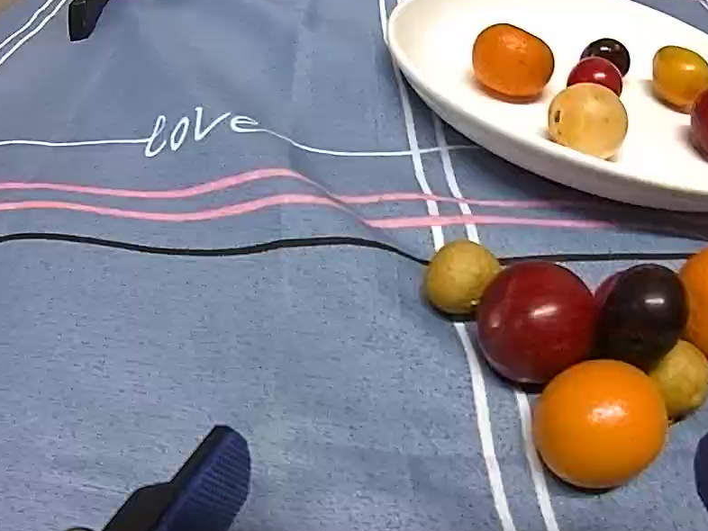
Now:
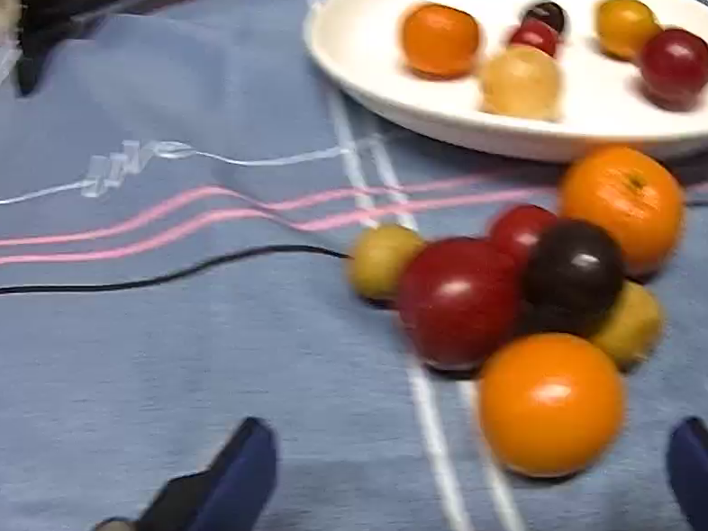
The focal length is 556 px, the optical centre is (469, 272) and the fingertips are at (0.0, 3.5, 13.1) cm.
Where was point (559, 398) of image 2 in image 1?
[615, 419]
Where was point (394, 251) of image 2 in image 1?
[473, 265]
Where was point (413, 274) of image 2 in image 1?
[501, 292]
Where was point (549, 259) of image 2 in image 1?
[625, 298]
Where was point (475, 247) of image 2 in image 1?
[563, 277]
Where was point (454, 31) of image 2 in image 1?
[528, 56]
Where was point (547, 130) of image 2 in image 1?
[609, 169]
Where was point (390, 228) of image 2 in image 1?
[463, 240]
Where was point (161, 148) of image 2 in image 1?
[230, 120]
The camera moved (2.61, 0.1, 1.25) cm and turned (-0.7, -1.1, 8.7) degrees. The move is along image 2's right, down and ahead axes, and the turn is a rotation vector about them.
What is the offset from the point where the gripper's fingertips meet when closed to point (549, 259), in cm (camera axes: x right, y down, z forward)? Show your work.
In image 1: (625, 298)
Lens distortion: small
Corrected for the turn = (625, 298) rotated by (0.7, 1.1, -8.7) degrees = (638, 267)
Parallax in x = 638 - 549 = 89 px
Pixels from centre = 638 - 469 = 169 px
Depth = (focal length * move right - pixels from centre * move ahead) / parallax = (556 * 2.61 - 169 * 1.25) / 89 = (1451.16 - 211.25) / 89 = 1239.91 / 89 = 13.9 cm
Right of the camera = (x - centre x) * depth / focal length = (549 - 469) * 13.9 / 556 = 2.0 cm
Down from the camera = (y - centre y) * depth / focal length = (259 - 272) * 13.9 / 556 = -0.3 cm
From the fingertips = (right, down, depth) - fingertips = (2.0, -0.3, 13.9) - (0.0, 3.5, 13.1) = (2.0, -3.8, 0.8) cm
Between the fingers? no
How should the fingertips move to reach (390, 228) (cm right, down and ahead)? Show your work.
In image 1: (463, 240)
Lens distortion: small
Corrected for the turn = (463, 240) rotated by (0.7, 1.1, -8.7) degrees = (468, 234)
Parallax in x = 468 - 390 = 78 px
Pixels from centre = 468 - 469 = -1 px
Depth = (focal length * move right - pixels from centre * move ahead) / parallax = (556 * 2.61 - (-1) * 1.25) / 78 = (1451.16 - (-1.25)) / 78 = 1452.41 / 78 = 18.6 cm
Right of the camera = (x - centre x) * depth / focal length = (390 - 469) * 18.6 / 556 = -2.6 cm
Down from the camera = (y - centre y) * depth / focal length = (228 - 272) * 18.6 / 556 = -1.5 cm
From the fingertips = (right, down, depth) - fingertips = (-2.6, -1.5, 18.6) - (0.0, 3.5, 13.1) = (-2.6, -5.0, 5.5) cm
Between the fingers? no
